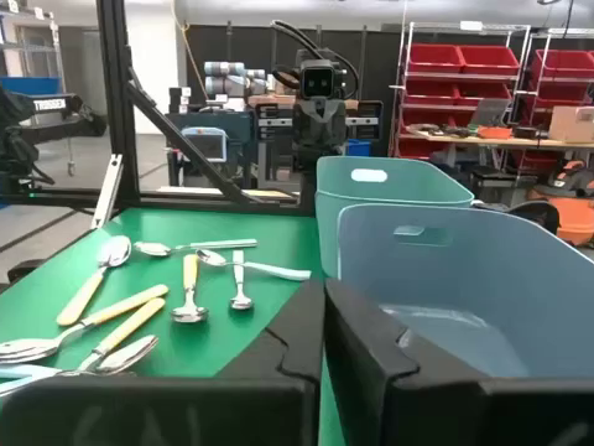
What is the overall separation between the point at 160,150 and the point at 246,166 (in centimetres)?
200.6

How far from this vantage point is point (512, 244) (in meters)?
0.397

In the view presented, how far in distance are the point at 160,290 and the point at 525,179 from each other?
3264 millimetres

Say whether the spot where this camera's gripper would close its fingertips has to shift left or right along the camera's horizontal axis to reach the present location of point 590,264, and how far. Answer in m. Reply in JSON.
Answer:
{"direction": "right", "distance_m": 0.209}

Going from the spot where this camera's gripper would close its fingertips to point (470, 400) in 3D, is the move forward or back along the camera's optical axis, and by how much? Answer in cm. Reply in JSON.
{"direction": "back", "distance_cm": 7.1}

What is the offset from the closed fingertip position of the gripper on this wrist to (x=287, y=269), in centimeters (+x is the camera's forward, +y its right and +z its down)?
(43.3, -1.9, 4.3)

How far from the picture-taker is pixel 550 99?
4018 millimetres

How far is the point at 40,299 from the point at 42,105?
56.4 centimetres

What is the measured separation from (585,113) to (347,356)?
3270 mm

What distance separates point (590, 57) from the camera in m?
3.871

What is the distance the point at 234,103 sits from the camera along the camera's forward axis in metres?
2.702

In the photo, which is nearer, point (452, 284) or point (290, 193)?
point (452, 284)

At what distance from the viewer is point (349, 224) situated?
40.6 centimetres

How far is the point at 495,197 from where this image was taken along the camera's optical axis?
275.7 cm

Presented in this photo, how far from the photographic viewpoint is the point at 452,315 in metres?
0.437

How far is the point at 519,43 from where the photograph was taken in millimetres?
4065

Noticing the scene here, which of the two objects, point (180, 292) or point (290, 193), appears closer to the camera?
point (180, 292)

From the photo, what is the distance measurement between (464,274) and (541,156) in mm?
3269

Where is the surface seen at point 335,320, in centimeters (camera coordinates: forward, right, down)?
(8.7, 0.8, 2.1)

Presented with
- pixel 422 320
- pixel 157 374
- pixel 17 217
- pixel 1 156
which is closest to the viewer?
pixel 157 374

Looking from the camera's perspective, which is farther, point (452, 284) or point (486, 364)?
point (452, 284)

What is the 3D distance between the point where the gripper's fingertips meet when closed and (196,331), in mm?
317

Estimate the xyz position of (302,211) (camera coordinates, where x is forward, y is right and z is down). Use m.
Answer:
(0.756, 0.009, -0.022)

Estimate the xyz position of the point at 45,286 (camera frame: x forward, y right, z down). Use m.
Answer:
(0.457, -0.296, 0.075)

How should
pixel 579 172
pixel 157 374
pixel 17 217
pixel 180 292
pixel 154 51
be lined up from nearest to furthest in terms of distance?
pixel 157 374 → pixel 180 292 → pixel 579 172 → pixel 17 217 → pixel 154 51

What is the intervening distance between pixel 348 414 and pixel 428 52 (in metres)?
4.436

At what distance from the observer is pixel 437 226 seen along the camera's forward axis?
424 mm
